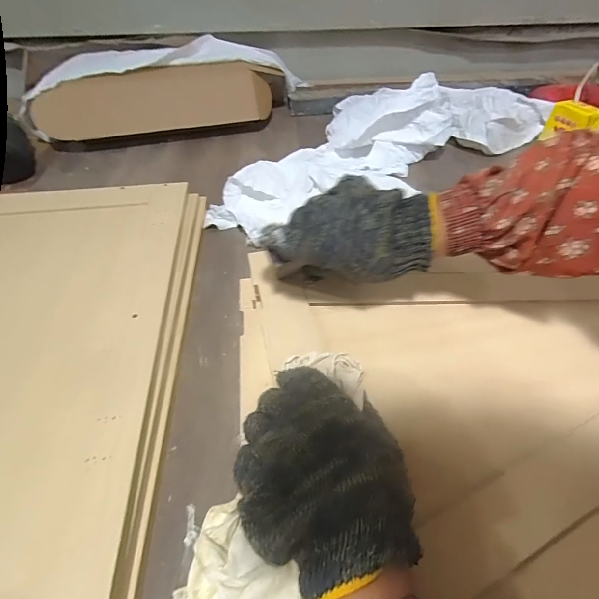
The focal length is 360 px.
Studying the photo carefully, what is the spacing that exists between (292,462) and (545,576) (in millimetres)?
163

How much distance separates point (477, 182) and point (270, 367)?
0.235 m

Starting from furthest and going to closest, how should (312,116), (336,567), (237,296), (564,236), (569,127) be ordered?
(312,116), (569,127), (237,296), (564,236), (336,567)

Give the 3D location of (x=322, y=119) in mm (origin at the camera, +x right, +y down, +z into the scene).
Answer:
(54, -427, 849)

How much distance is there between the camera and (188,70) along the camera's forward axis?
0.741 metres

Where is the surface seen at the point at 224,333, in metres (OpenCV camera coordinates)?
(-0.085, 0.039, 0.406)

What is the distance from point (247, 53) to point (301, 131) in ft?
0.658

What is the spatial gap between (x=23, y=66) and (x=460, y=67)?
1183 millimetres

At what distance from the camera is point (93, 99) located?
69.8cm

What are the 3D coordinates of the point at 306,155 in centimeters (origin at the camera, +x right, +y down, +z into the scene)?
(1.3, -25.5, 63.6)

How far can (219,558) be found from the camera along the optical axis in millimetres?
204

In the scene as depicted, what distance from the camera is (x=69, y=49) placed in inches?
35.96

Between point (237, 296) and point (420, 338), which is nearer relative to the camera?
point (420, 338)

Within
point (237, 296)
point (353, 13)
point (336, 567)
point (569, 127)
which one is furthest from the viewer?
point (353, 13)

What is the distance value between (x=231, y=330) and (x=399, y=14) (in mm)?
1253

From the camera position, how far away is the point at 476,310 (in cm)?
35.3

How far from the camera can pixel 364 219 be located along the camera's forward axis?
28.2 centimetres

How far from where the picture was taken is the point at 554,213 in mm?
259

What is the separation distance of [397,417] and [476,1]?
4.370ft

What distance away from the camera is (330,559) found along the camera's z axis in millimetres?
179

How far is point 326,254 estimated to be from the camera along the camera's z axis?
0.922 ft

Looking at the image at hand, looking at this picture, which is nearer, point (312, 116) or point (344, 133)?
point (344, 133)

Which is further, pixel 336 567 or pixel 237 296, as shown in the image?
pixel 237 296
